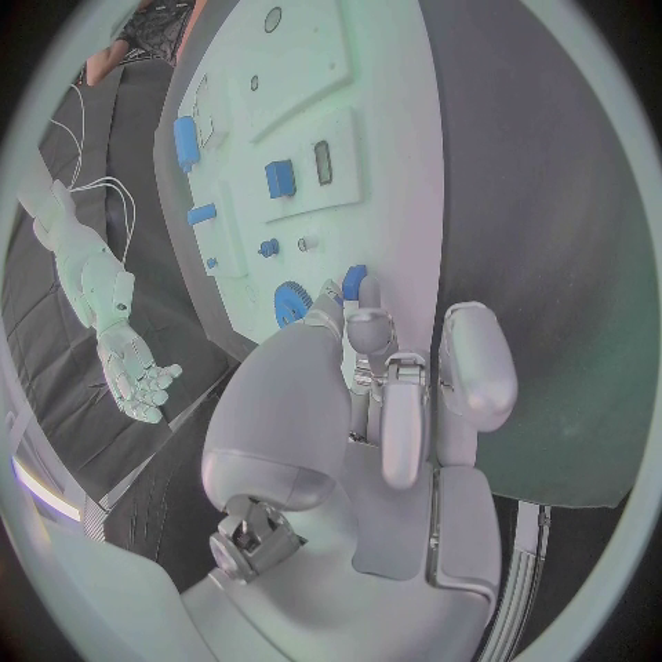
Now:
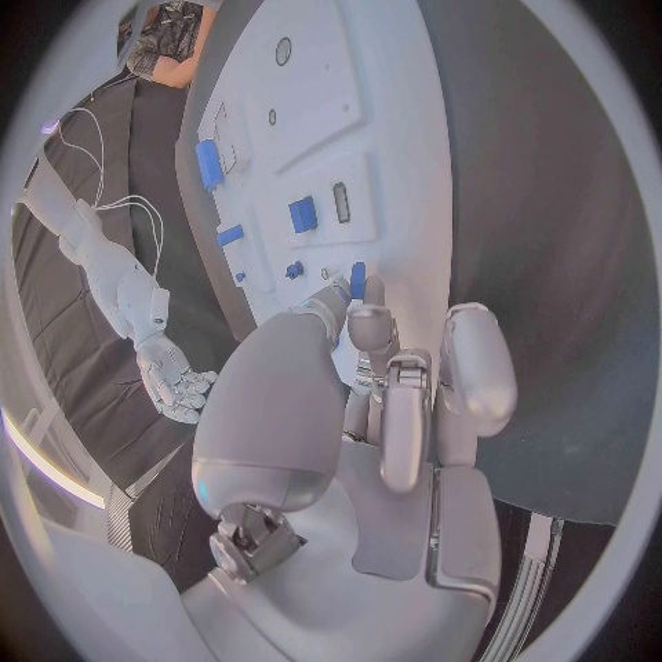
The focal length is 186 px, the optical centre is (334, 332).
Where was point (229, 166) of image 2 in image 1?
[206, 138]
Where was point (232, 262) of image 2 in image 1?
[203, 247]
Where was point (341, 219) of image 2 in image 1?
[322, 181]
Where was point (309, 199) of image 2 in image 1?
[288, 162]
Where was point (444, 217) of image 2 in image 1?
[436, 175]
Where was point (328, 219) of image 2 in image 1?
[308, 183]
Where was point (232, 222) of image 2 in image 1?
[205, 201]
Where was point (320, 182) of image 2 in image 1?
[301, 143]
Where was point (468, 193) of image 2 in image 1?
[460, 152]
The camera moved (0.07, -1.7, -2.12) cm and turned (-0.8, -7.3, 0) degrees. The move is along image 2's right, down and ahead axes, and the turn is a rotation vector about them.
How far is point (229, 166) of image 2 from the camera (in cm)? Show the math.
Match in image 1: (206, 138)
Lens distortion: too large to triangulate
Depth by eye ≈ 18.1 cm
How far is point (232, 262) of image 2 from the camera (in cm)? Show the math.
Match in image 1: (203, 247)
Lens distortion: too large to triangulate
Depth by eye ≈ 31.9 cm
